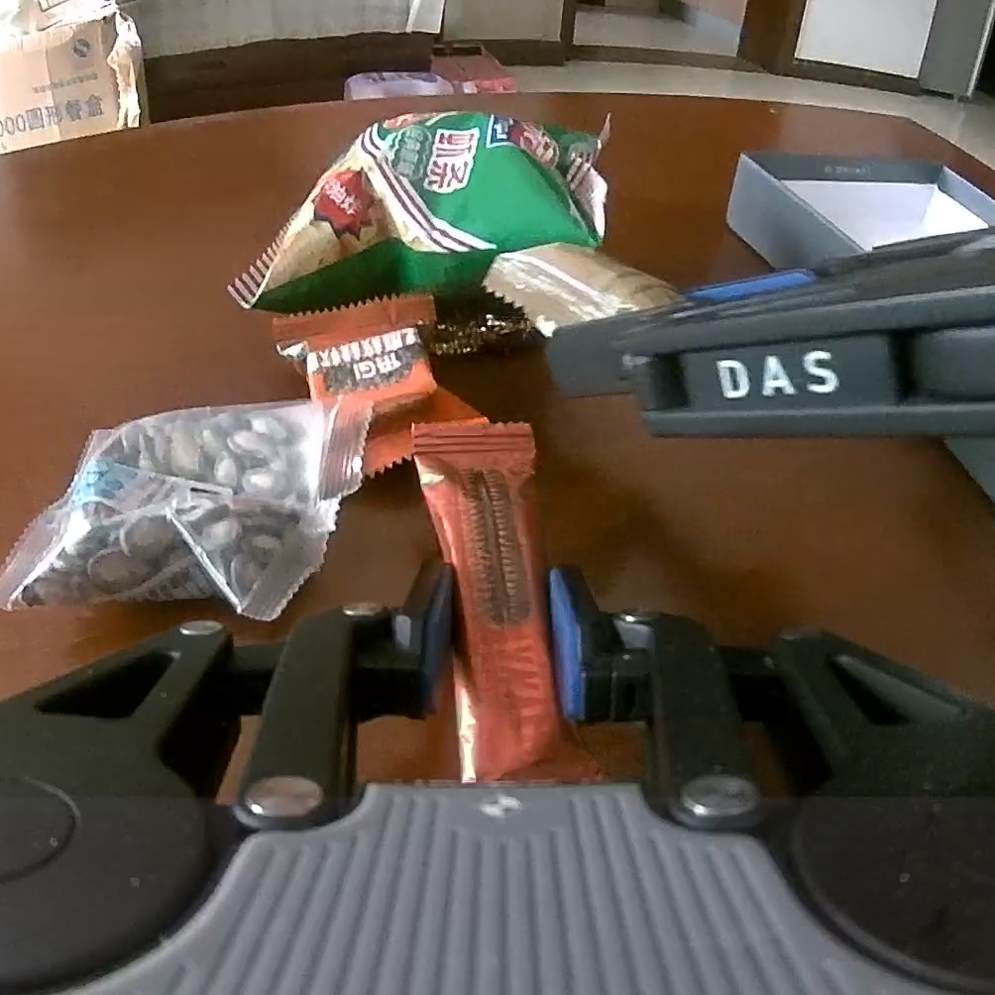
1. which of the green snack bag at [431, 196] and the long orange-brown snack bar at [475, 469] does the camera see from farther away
The green snack bag.
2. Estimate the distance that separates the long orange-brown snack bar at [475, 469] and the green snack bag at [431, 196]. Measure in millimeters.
~131 millimeters.
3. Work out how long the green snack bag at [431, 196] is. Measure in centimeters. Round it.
~11 centimeters.
